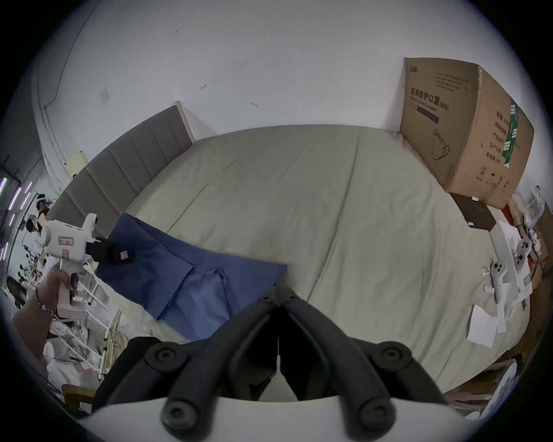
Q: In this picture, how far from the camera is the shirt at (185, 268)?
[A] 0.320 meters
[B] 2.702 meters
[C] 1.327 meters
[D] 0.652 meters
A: [A]
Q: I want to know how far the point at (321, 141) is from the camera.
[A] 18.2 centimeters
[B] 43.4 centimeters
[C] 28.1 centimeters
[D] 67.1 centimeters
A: [D]
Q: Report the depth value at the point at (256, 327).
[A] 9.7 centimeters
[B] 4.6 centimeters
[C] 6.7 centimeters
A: [C]
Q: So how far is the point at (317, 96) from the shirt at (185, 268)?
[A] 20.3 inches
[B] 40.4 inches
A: [B]
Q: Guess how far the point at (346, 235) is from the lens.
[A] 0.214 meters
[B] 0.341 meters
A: [B]
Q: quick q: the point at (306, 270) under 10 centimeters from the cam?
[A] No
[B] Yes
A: [A]
